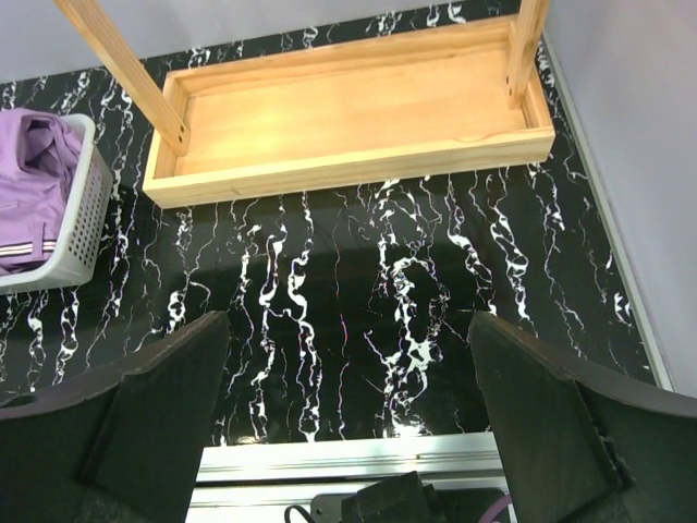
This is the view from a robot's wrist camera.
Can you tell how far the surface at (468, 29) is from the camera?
64.4 cm
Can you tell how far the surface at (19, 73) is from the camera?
84.1 cm
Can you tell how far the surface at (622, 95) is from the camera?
51.2 cm
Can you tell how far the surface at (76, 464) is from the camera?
6.8 cm
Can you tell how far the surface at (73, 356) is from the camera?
57.3 cm
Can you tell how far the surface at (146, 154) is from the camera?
70.8 cm
